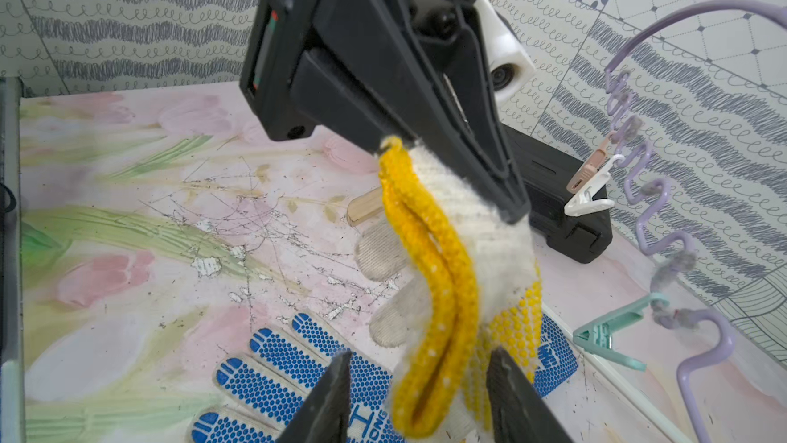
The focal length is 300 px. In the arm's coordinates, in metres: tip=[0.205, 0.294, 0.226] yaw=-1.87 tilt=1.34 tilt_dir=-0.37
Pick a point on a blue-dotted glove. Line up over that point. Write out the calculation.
Blue-dotted glove: pixel (268, 382)
Where the gripper would land: (418, 368)
Error right in the picture ≈ -0.076 m
Error up in the picture ≈ 0.057 m (measured parallel to the ground, though from here the point appears below the landing spot)
Picture right, in the arm's axes = (cos(yaw), sin(yaw)) = (cos(-1.87), sin(-1.87)) = (-0.295, -0.956)
Picture up, in the arm's axes = (-sin(yaw), cos(yaw)) = (0.956, -0.295)
Move = error right · picture right + error up · picture up = -0.076 · (-0.295, -0.956) + 0.057 · (0.956, -0.295) = (0.077, 0.056) m
Goal = tip + move = (0.205, 0.294) + (0.077, 0.056) = (0.282, 0.350) m
Distance to move = √(0.077² + 0.056²) = 0.095 m
Lined up before the move (within 0.02 m)? 0.095 ≥ 0.02, so no
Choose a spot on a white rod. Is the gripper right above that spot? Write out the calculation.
White rod: pixel (639, 400)
Where the gripper would land: (418, 368)
Error right in the picture ≈ 0.307 m
Error up in the picture ≈ 0.077 m (measured parallel to the ground, though from here the point appears below the landing spot)
Picture right, in the arm's axes = (cos(yaw), sin(yaw)) = (cos(-1.87), sin(-1.87)) = (-0.295, -0.956)
Picture up, in the arm's axes = (-sin(yaw), cos(yaw)) = (0.956, -0.295)
Move = error right · picture right + error up · picture up = 0.307 · (-0.295, -0.956) + 0.077 · (0.956, -0.295) = (-0.017, -0.316) m
Goal = tip + move = (0.205, 0.294) + (-0.017, -0.316) = (0.188, -0.022) m
Distance to move = √((-0.017)² + (-0.316)²) = 0.316 m
Lined up (within 0.02 m)? 0.316 ≥ 0.02, so no
